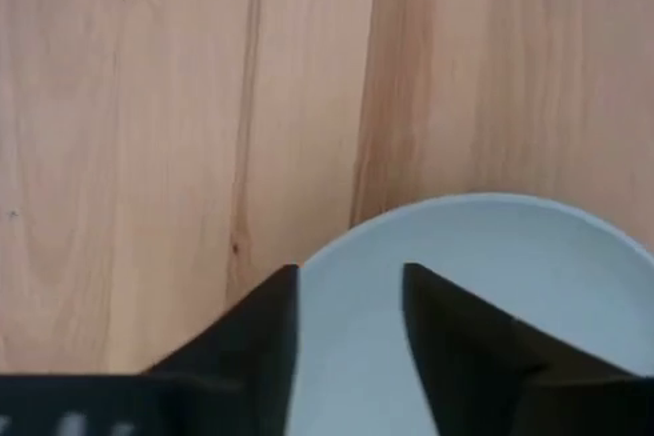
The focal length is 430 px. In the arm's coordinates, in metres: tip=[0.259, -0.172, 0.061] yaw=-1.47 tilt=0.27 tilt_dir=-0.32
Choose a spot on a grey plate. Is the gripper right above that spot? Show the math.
Grey plate: at (522, 248)
Where the gripper would land: (320, 251)
Offset right in the picture ≈ 0.084 m
Offset up in the picture ≈ -0.001 m
Picture right, in the arm's axes = (cos(yaw), sin(yaw)) = (cos(-1.47), sin(-1.47)) = (0.101, -0.995)
Picture up, in the arm's axes = (-sin(yaw), cos(yaw)) = (0.995, 0.101)
Move = offset right * picture right + offset up * picture up = 0.084 * (0.101, -0.995) + (-0.001) * (0.995, 0.101) = (0.007, -0.084) m
Goal = tip + move = (0.259, -0.172) + (0.007, -0.084) = (0.266, -0.256) m
Distance to move = sqrt(0.007^2 + (-0.084)^2) = 0.084 m
Lined up (within 0.02 m)? 0.084 >= 0.02, so no
